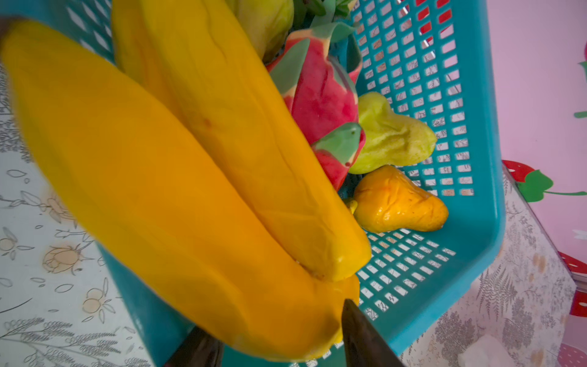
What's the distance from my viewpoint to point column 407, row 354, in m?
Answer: 0.300 meters
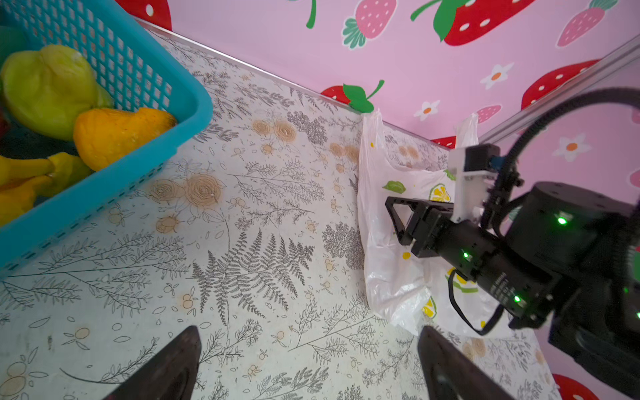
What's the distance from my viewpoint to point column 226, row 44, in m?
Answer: 0.397 meters
